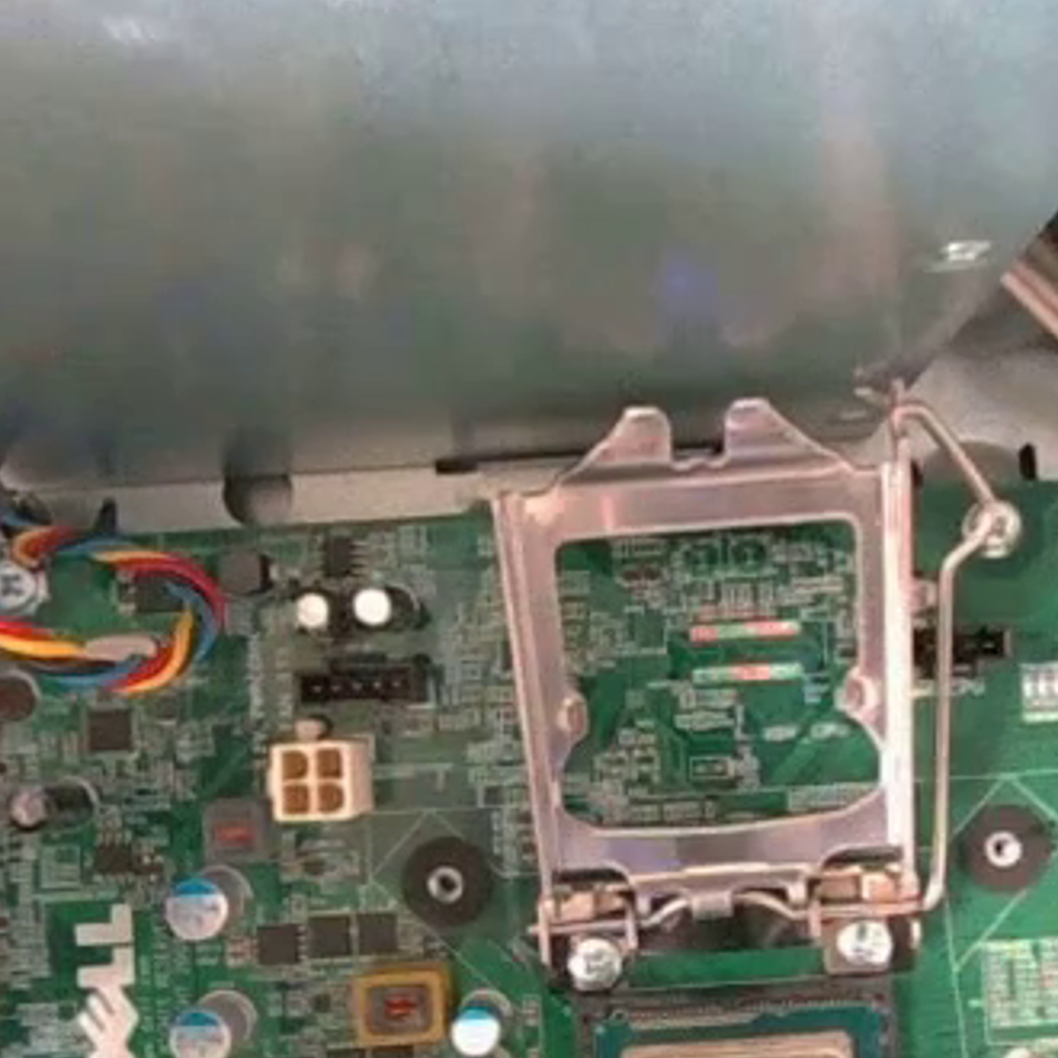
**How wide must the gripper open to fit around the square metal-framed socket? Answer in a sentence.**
To grasp the square metal-framed socket, the gripper must open about 4.8 cm.

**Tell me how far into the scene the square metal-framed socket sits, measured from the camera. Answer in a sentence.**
The square metal-framed socket appears at a camera distance of 16.8 cm.

